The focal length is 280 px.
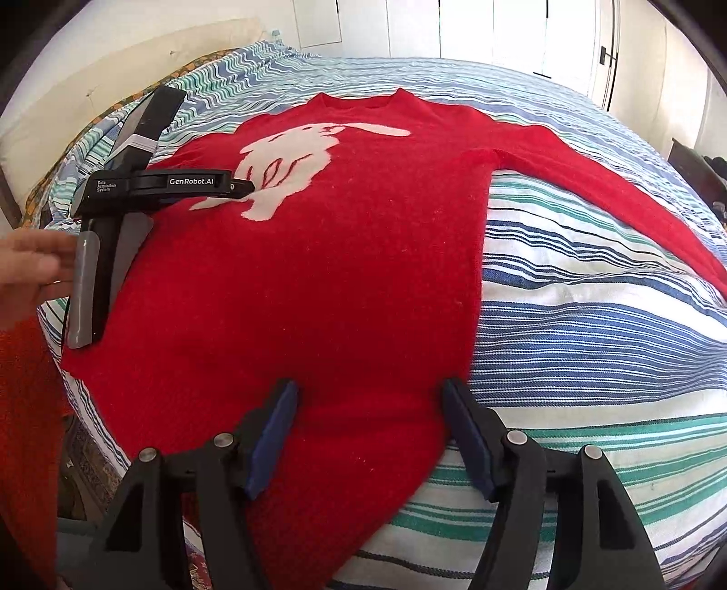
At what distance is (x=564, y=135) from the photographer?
0.813 feet

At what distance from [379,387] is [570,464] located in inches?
2.88

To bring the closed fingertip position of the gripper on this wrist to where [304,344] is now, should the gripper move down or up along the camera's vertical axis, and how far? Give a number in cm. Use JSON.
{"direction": "up", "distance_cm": 2.3}

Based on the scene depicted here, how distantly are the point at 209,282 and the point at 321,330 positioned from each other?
0.232 feet

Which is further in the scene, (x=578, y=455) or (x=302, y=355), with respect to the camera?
(x=302, y=355)

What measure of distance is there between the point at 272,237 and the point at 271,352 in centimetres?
6.6

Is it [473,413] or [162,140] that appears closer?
[473,413]

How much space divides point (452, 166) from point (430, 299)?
125mm

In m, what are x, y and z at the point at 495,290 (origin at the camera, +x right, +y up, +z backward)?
(0.058, 0.009, -0.115)

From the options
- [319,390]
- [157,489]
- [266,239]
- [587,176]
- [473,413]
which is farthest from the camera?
[587,176]

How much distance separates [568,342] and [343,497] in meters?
0.105

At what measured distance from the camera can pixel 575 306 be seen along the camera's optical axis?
0.102 metres

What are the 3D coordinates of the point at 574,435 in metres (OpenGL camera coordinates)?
(0.075, -0.045, -0.072)

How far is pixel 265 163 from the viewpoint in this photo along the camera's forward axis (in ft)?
0.739

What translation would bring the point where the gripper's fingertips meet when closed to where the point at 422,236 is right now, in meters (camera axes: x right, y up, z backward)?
(0.027, 0.073, -0.004)

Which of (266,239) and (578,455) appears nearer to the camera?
(578,455)

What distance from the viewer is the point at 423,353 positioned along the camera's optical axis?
0.343 ft

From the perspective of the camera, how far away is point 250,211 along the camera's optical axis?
16.3cm

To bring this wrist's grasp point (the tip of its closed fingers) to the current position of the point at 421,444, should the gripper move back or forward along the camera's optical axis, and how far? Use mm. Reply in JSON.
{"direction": "back", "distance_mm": 41}

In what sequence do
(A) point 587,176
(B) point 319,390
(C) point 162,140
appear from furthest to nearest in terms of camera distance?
(C) point 162,140 → (A) point 587,176 → (B) point 319,390

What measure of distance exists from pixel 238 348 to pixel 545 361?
127 millimetres

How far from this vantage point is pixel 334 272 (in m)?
0.126

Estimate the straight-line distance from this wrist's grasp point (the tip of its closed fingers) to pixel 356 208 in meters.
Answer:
0.097

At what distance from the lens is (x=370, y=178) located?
173mm

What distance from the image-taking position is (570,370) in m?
0.086

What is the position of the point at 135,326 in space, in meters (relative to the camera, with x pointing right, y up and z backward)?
(-0.129, -0.009, -0.118)

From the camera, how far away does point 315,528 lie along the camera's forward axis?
0.074 meters
